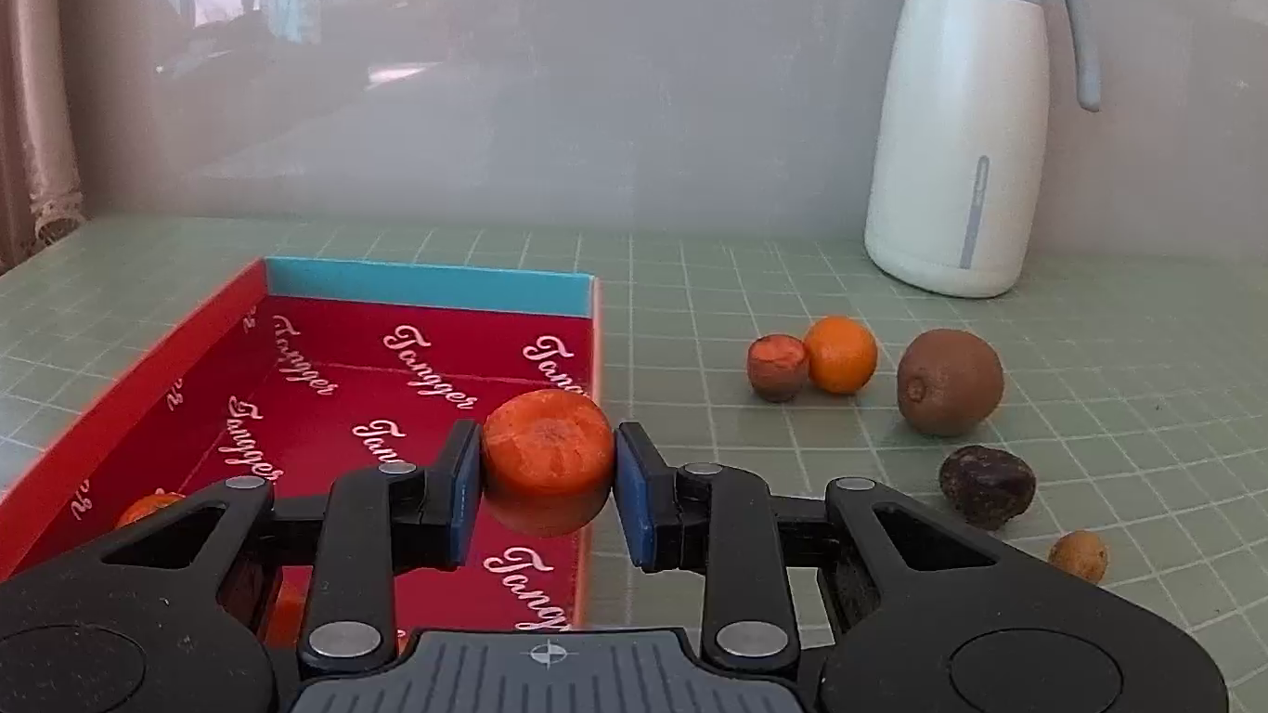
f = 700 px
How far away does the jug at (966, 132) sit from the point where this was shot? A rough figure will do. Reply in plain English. The jug at (966, 132) sits 15 inches from the camera.
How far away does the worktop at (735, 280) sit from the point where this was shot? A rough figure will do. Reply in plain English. The worktop at (735, 280) sits 18 inches from the camera.
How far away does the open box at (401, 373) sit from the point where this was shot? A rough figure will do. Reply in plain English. The open box at (401, 373) sits 13 inches from the camera.
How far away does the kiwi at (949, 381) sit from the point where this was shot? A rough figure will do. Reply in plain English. The kiwi at (949, 381) sits 11 inches from the camera.
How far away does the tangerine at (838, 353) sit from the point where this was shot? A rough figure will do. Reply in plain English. The tangerine at (838, 353) sits 12 inches from the camera.
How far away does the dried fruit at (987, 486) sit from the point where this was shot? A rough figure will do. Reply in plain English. The dried fruit at (987, 486) sits 8 inches from the camera.
